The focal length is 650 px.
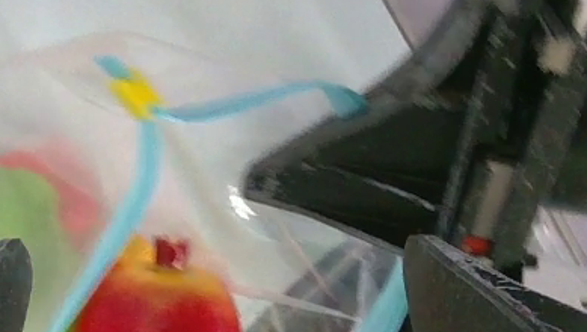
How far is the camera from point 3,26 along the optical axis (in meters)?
0.42

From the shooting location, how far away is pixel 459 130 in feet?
0.74

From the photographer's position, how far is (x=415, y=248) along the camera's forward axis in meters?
0.15

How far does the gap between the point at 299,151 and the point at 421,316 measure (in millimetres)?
120

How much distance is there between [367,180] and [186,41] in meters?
0.30

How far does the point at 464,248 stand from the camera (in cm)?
22.8

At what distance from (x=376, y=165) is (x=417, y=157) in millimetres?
15

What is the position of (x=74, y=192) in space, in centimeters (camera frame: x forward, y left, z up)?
(41.8, 14.6, -1.8)

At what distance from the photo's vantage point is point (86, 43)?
45.1 centimetres

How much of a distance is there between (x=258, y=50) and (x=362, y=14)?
14.2 cm

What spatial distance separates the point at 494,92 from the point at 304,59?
1.244 ft

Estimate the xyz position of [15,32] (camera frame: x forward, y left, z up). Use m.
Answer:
(0.420, 0.188, 0.090)

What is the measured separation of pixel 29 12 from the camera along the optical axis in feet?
1.41

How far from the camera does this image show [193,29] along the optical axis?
0.51m

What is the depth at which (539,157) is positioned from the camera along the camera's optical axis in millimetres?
211

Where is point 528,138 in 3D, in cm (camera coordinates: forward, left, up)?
(21.3, -7.3, 0.9)

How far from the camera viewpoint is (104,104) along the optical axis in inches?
17.70
